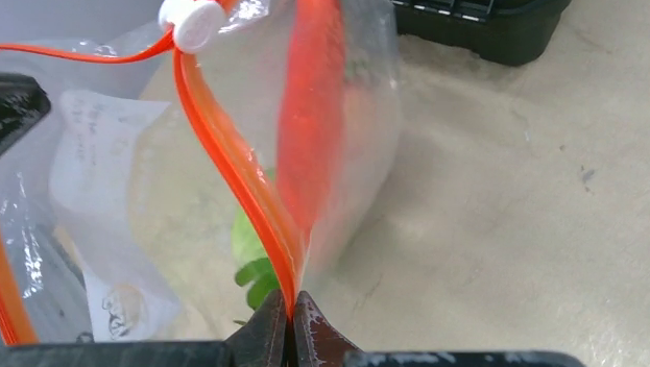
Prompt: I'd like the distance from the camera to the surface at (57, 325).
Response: 20.4 inches

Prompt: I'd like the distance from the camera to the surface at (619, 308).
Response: 12.7 inches

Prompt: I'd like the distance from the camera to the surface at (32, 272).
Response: 22.0 inches

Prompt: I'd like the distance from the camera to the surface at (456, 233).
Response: 14.9 inches

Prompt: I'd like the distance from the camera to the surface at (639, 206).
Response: 13.2 inches

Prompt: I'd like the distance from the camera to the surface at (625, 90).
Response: 14.0 inches

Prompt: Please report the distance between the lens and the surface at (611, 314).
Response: 12.7 inches

